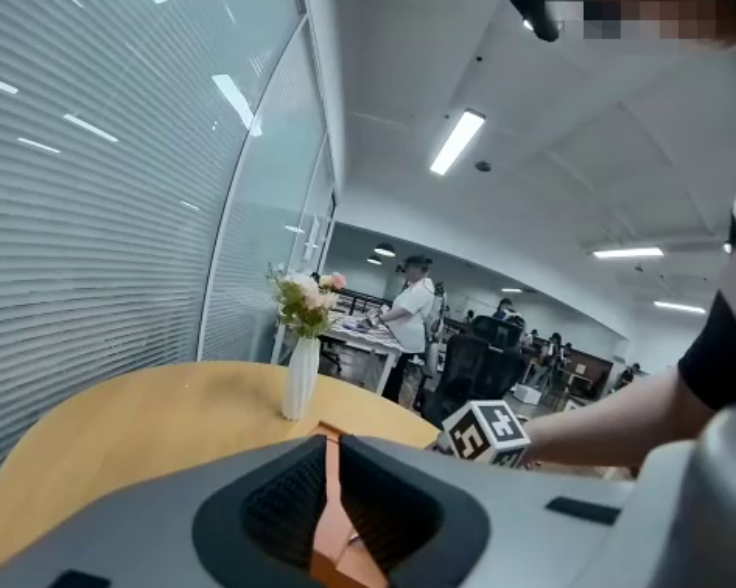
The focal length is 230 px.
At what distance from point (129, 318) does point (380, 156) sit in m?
4.50

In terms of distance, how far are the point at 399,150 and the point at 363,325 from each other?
3237mm

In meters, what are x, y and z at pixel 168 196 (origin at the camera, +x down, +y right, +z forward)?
(-0.291, -0.531, 0.491)

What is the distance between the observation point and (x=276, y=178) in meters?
1.19

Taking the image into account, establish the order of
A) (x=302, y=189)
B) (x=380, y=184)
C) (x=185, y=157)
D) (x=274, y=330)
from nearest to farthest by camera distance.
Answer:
(x=185, y=157) → (x=302, y=189) → (x=274, y=330) → (x=380, y=184)

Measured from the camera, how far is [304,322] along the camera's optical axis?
49.2cm

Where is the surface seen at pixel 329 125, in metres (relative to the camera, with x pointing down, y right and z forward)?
(-1.507, -0.288, 1.867)

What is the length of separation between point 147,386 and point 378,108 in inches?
154.16

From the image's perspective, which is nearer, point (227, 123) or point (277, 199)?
point (227, 123)

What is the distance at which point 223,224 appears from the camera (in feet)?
2.60

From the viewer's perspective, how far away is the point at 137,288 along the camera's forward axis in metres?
0.45

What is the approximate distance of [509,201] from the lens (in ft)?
13.75

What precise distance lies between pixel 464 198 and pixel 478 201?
0.28 metres

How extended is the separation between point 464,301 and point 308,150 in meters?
4.71

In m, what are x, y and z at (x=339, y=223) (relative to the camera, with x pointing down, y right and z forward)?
(-1.268, -0.473, 4.128)

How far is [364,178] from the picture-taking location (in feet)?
13.38

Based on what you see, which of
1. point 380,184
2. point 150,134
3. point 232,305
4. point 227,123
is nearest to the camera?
point 150,134

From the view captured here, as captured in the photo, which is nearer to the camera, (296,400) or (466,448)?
(466,448)

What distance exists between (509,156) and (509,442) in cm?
438.1

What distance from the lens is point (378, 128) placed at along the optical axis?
337.8cm

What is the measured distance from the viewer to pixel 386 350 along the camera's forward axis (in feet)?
5.95

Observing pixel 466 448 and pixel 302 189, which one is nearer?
pixel 466 448

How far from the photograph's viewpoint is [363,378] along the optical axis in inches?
115.30
